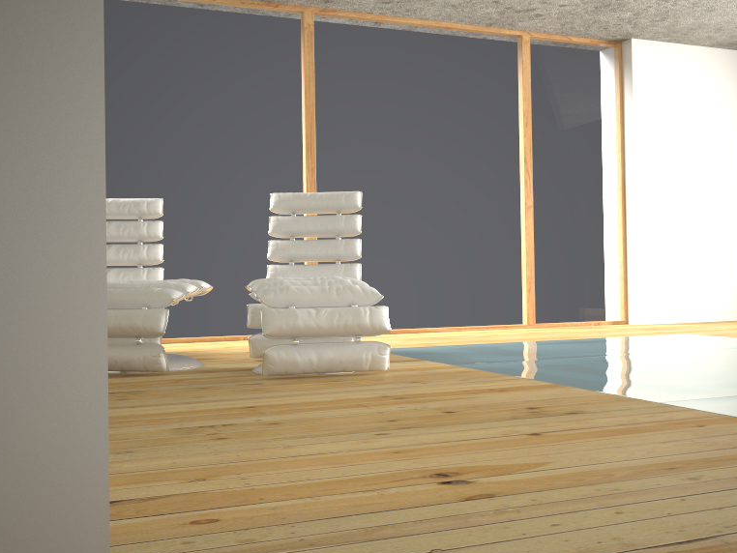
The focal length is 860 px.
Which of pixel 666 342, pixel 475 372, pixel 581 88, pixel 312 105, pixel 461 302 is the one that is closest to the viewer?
pixel 475 372

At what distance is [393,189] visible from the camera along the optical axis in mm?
6604

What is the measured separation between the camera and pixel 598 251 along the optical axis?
7.32 meters

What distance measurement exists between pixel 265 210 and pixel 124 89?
1.27 meters

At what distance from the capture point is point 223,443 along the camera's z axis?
2221 millimetres

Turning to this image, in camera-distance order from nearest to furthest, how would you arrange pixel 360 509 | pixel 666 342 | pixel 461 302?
1. pixel 360 509
2. pixel 666 342
3. pixel 461 302

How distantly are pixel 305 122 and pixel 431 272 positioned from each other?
1.52 meters

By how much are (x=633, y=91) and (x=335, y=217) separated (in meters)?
3.45

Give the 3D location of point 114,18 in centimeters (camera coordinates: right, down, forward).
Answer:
(-173, -176, 584)

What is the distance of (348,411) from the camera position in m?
2.73

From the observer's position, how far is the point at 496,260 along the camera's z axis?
22.8 ft

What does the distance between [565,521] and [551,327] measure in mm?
5776

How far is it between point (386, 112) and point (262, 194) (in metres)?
1.19

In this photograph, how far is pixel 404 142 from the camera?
6.64 m

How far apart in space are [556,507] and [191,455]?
922 millimetres

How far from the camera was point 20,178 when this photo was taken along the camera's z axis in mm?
502

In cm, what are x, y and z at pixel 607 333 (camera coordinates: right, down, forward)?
(176, 42, 629)

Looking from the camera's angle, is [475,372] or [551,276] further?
[551,276]

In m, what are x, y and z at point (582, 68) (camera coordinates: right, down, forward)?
(1.83, -1.78, 7.28)

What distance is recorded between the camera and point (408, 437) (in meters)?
2.26

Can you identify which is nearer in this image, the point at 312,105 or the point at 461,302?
the point at 312,105

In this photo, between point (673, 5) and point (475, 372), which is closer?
point (475, 372)

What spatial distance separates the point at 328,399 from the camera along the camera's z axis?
300cm
